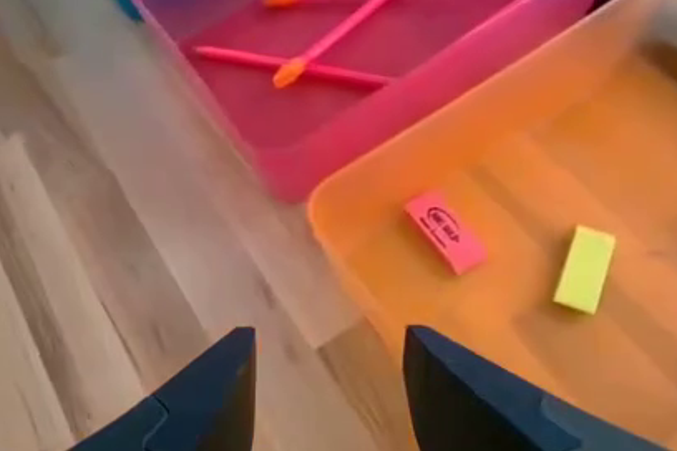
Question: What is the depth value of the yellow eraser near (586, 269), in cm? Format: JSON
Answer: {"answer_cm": 27.6}

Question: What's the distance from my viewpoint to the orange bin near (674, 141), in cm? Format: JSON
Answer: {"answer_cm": 30.6}

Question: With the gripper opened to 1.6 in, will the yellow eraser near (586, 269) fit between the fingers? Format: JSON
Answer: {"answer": true}

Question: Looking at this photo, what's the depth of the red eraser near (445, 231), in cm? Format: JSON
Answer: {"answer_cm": 29.5}

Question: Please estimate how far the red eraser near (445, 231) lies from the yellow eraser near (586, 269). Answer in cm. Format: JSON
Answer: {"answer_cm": 7.3}

